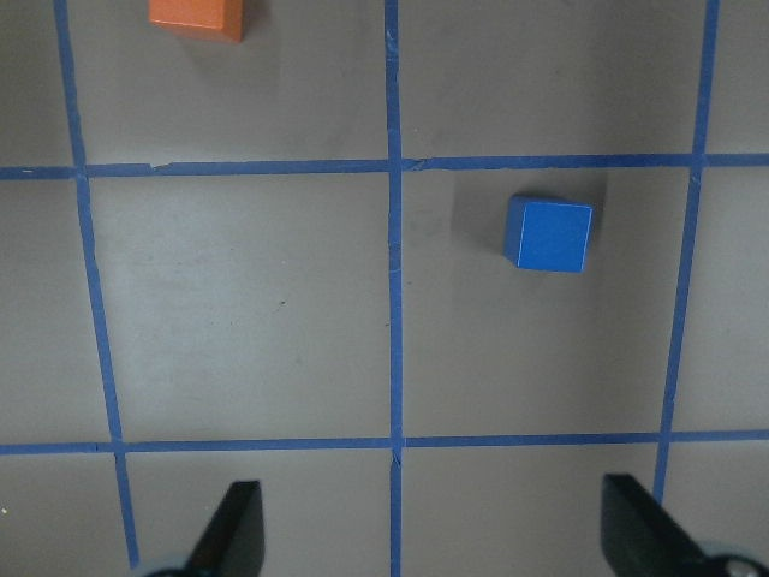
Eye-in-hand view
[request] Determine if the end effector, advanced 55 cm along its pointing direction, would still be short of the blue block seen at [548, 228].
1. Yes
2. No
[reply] 2
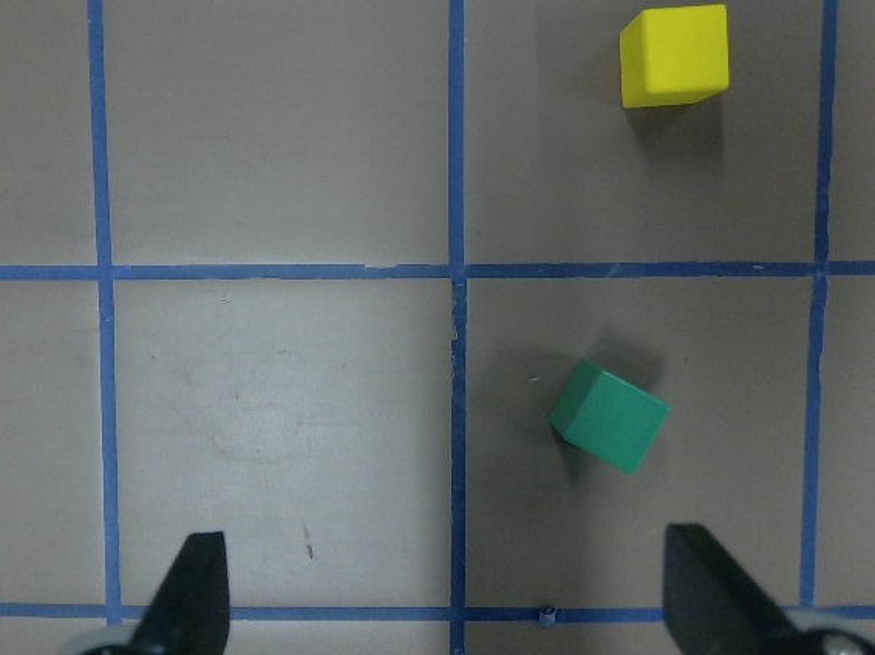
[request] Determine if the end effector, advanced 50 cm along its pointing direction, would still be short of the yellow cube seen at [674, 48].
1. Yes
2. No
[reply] 2
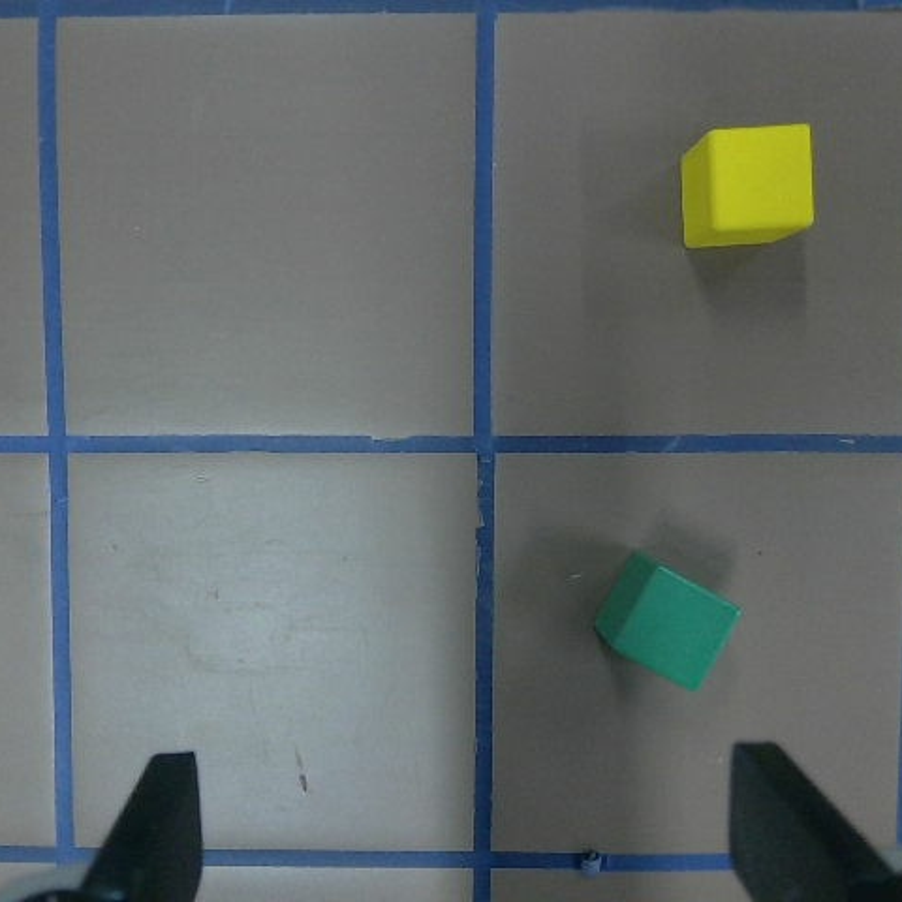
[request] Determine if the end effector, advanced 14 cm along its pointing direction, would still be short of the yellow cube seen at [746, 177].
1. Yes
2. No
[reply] 1
